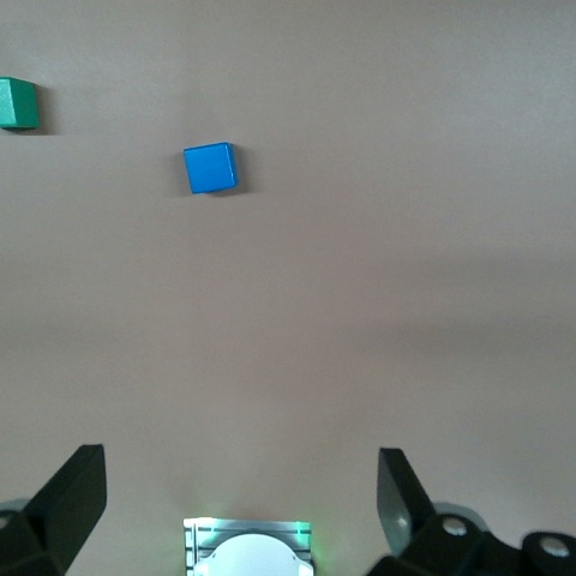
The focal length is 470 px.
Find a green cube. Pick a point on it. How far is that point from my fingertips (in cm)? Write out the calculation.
Where the fingertips would meet: pixel (247, 459), depth ~ 16.4 cm
Green cube: pixel (1, 102), depth ~ 49.3 cm
Ahead = object depth - fingertip depth = 49.3 - 16.4 = 32.9 cm
Right of the fingertips ~ -28.5 cm
Down from the fingertips ~ -26.1 cm
Straight-line distance = sqrt(ahead**2 + right**2 + down**2) = sqrt(32.9**2 + (-28.5)**2 + (-26.1)**2) = 50.8 cm
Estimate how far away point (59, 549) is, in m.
0.119
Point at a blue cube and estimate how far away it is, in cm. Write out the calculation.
Location: (211, 173)
Edge pixels: (187, 172), (234, 163)
Size in pixels = sqrt((234 - 187)**2 + (172 - 163)**2) = 48 px
Actual size ~ 5.4 cm
Depth = focal length * actual size / size in pixels = 470 * 5.4 / 48 = 52.9 cm
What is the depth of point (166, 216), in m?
0.577
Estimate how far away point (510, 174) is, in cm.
56.0
